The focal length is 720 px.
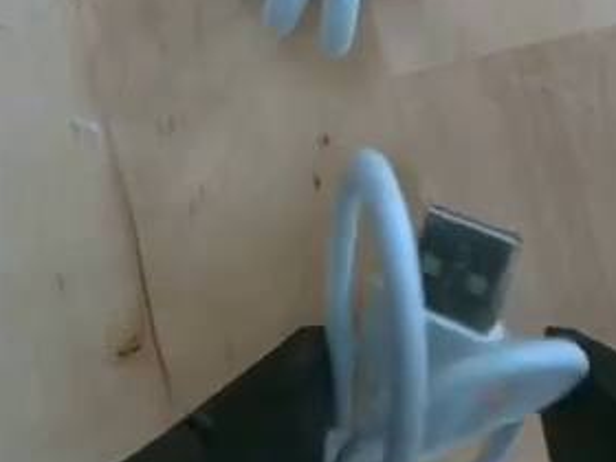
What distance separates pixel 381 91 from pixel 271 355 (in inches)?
1.79

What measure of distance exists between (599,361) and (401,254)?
0.029 meters

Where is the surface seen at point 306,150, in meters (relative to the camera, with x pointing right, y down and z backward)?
(0.000, -0.013, -0.113)

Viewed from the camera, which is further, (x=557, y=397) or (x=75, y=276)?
(x=75, y=276)

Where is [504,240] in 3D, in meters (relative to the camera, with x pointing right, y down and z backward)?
(0.028, 0.001, -0.098)

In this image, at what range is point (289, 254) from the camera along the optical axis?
11.3cm

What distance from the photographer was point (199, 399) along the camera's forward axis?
0.373 feet

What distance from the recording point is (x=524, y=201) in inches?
4.40

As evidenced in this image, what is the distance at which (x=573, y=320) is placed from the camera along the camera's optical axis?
0.364 ft

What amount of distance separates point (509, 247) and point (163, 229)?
0.173ft

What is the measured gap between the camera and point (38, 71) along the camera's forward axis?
0.378ft

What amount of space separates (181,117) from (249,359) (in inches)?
1.54

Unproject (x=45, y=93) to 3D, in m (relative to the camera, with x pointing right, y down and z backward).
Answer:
(-0.040, -0.021, -0.115)

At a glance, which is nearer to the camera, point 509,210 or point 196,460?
point 196,460

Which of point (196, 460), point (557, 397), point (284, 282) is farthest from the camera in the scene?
point (284, 282)

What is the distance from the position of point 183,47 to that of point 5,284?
4.6 cm

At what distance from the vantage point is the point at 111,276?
0.114 meters

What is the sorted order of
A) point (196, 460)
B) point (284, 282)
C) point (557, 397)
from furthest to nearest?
point (284, 282), point (557, 397), point (196, 460)

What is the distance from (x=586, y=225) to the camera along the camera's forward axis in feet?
0.364

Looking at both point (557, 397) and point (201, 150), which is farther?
point (201, 150)

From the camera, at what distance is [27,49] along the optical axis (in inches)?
4.54

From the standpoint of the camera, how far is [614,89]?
0.365ft

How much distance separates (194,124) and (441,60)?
4.0 centimetres
